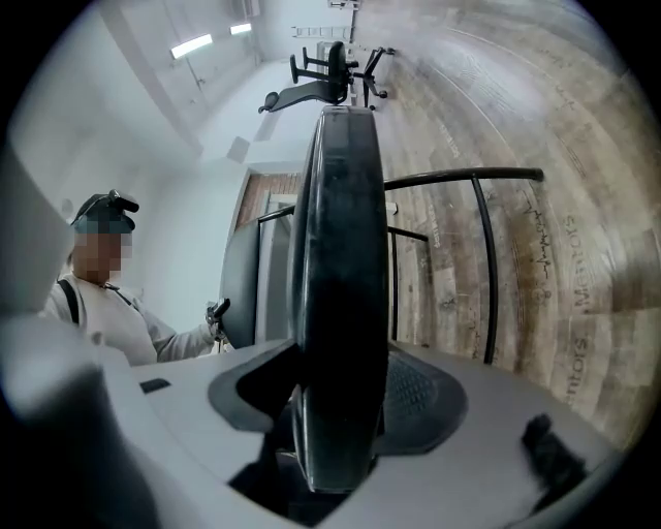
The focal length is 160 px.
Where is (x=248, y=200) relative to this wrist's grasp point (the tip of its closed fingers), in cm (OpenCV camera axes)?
(-100.8, -81.3, 157.1)

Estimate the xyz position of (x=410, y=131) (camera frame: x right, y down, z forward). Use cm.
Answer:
(40.3, -68.5, 61.6)

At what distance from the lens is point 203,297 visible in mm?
1306

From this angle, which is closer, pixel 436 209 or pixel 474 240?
pixel 474 240

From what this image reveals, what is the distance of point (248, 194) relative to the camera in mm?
1695

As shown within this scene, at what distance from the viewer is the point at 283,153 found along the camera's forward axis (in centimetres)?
160.6

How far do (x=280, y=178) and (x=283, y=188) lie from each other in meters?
0.180

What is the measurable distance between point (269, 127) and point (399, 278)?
117.08 inches

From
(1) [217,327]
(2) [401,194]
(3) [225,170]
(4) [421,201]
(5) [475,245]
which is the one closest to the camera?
(5) [475,245]

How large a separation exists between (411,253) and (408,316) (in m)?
0.300

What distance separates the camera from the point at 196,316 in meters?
1.262

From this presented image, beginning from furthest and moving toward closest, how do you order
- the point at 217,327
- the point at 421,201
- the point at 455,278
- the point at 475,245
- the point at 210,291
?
the point at 210,291 > the point at 421,201 > the point at 217,327 > the point at 455,278 > the point at 475,245

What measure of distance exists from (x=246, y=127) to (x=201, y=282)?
238.9cm

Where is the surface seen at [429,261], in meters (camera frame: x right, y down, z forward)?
(0.377, -0.008, 0.555)

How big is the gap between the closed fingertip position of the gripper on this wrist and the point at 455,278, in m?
0.492

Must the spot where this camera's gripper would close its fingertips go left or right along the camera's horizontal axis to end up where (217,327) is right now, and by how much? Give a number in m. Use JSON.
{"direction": "left", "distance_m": 0.430}

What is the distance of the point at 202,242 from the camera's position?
1418 mm

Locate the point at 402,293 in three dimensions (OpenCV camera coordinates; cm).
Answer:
(36.2, 15.6, 76.7)

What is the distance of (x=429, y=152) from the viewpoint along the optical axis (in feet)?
1.654

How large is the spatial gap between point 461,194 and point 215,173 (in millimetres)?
2515

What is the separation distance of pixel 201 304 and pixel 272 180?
5.354 ft

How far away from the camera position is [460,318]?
0.373 meters

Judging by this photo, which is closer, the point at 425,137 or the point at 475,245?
the point at 475,245

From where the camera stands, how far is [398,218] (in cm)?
83.9

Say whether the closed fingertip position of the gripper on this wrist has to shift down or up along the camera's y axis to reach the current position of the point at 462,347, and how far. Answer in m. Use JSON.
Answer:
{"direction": "down", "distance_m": 0.189}

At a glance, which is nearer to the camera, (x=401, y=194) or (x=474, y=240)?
(x=474, y=240)

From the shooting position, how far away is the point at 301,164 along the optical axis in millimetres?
1648
